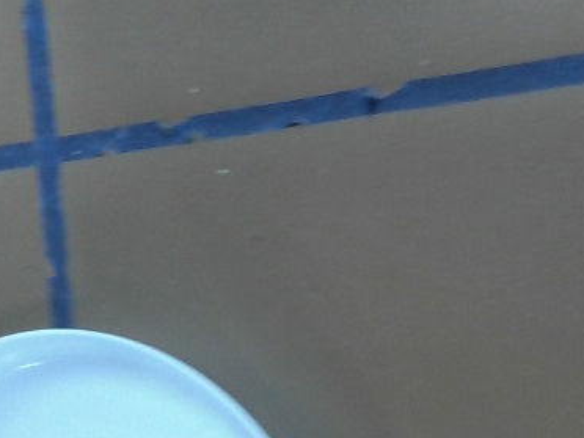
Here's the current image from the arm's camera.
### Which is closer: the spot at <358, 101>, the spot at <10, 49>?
The spot at <358, 101>.

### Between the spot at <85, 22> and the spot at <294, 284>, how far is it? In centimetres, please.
13.0 cm.

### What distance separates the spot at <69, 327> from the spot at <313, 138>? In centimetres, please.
11.6 cm.

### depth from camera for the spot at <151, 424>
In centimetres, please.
26.2 cm.

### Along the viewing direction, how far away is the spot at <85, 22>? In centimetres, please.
28.4 cm.

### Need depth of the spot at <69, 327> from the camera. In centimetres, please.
27.9 cm.

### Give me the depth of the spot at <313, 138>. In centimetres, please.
25.4 cm.

